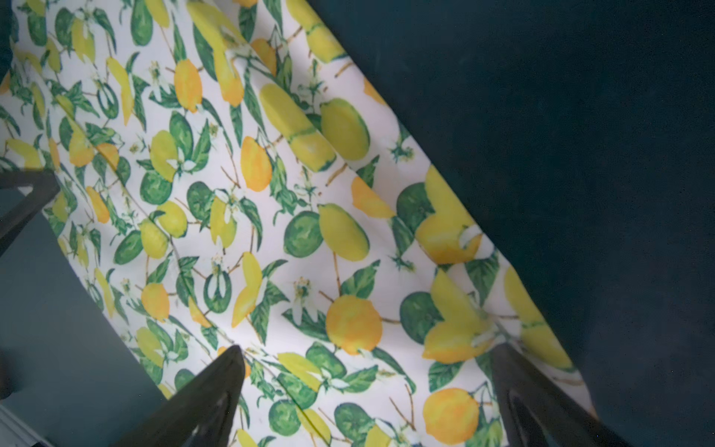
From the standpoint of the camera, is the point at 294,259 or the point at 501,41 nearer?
the point at 501,41

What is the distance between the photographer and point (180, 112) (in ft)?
0.417

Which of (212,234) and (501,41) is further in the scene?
(212,234)

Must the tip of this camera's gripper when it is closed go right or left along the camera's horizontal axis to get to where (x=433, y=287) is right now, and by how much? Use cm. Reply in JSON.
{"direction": "right", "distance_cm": 2.7}

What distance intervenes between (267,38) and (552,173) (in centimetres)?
12.1

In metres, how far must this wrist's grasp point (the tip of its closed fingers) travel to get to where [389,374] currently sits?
0.020

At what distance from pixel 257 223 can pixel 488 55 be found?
11.2 cm

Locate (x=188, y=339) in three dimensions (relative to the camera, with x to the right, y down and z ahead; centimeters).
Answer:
(-10.6, 6.9, 14.9)

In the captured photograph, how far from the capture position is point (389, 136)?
9.6 centimetres

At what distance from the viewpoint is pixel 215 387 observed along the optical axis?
0.250ft

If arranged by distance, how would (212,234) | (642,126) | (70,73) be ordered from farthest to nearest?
(70,73) → (212,234) → (642,126)

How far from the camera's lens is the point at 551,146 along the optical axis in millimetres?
83

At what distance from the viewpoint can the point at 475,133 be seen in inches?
3.58

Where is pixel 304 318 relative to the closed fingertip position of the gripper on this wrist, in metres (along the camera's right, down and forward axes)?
(-0.026, -0.008, 0.019)

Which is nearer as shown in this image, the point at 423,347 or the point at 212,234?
the point at 423,347

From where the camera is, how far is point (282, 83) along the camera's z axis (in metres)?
0.106

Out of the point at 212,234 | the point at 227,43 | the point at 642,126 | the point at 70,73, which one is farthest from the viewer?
the point at 70,73

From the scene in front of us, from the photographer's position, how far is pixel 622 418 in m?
0.090

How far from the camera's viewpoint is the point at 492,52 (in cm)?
8.5

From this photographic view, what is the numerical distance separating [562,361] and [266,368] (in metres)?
0.129

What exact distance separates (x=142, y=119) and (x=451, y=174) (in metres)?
0.168

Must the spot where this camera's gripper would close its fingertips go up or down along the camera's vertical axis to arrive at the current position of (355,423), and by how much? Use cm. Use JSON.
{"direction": "down", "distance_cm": 4.0}

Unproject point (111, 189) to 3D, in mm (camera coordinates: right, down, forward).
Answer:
(-158, -16, 155)

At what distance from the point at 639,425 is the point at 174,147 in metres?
0.229

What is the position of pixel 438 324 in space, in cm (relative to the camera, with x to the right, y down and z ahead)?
(2.8, 3.9, 9.6)

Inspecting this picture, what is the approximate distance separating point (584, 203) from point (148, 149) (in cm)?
20.5

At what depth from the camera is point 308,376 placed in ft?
0.389
